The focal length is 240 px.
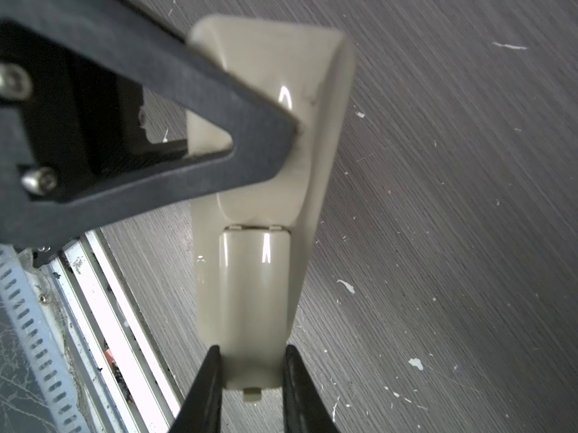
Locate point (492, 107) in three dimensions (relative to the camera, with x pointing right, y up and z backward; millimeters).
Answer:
(154, 79, -215)

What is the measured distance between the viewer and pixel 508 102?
0.21 meters

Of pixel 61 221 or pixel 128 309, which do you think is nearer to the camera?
pixel 61 221

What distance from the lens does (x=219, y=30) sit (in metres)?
0.06

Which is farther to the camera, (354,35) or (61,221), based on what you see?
(354,35)

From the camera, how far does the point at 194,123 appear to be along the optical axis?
2.67 inches

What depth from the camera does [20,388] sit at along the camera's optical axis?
0.21m

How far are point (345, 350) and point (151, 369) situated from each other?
178 mm

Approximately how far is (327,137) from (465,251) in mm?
188

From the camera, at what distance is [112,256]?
0.22m

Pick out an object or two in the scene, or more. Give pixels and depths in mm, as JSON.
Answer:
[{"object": "hatch", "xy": [251, 285], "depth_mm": 80}, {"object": "remote", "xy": [258, 180], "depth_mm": 67}]

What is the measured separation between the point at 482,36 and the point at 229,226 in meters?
0.26

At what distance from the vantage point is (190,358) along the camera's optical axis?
0.693 ft

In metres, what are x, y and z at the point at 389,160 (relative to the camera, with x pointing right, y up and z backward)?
(0.080, 0.043, -0.215)

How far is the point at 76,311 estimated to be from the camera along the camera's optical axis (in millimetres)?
213

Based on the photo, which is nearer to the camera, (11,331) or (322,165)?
(322,165)

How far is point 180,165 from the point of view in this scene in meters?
0.06

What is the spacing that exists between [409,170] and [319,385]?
18.2 cm
